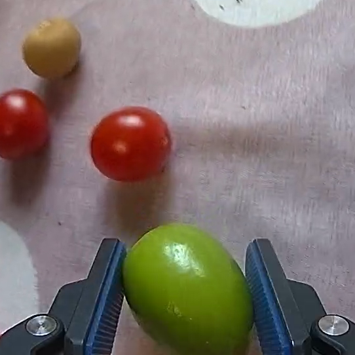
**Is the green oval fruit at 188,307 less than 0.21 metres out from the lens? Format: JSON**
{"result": true}

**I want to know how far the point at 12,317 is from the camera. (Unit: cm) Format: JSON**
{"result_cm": 15}

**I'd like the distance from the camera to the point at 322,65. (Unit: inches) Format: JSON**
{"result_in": 6}

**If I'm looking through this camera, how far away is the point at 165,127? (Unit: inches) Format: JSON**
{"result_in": 5}

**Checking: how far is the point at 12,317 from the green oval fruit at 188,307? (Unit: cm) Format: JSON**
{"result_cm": 9}

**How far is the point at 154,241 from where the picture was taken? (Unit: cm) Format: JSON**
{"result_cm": 11}

